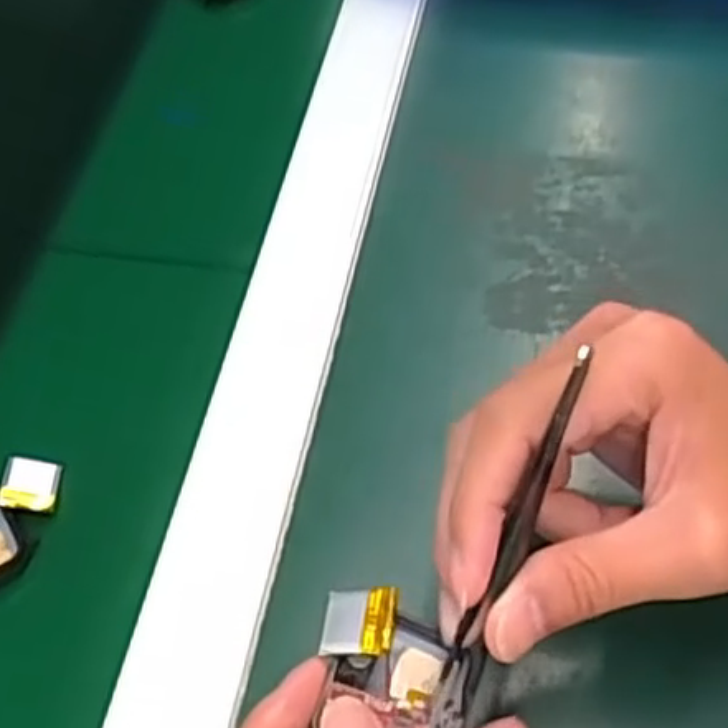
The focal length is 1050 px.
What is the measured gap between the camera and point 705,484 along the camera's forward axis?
0.279 metres

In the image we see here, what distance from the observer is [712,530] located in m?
0.274

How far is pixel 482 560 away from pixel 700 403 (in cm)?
7.4

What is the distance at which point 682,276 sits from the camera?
429mm

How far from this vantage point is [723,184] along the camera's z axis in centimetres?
45.6

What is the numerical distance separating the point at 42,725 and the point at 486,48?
0.365 m

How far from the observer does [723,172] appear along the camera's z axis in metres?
0.460

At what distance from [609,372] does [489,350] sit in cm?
14.2

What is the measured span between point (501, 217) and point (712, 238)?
0.297 ft

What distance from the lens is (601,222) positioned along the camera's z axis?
44.8 centimetres

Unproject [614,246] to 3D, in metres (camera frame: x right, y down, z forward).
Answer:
(0.107, -0.050, 0.440)

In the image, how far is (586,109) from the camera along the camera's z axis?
0.487 meters

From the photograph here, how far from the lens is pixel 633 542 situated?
280 mm

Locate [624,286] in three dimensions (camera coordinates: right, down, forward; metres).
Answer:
(0.108, -0.032, 0.430)

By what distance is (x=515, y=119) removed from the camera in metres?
0.486

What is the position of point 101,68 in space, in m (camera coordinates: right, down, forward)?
(-0.505, -0.573, 2.064)

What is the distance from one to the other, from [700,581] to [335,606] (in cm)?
10.3
